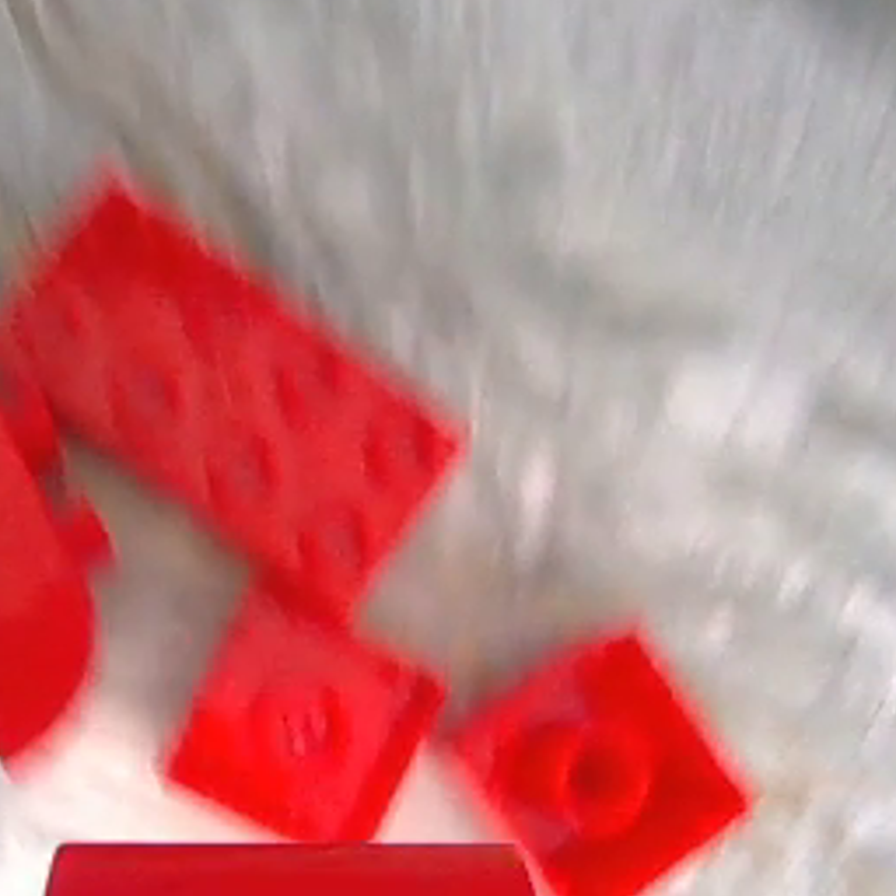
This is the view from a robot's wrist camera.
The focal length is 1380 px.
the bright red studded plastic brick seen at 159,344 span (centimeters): 6.2
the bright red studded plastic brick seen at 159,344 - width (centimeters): 3.1
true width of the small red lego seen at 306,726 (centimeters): 3.1
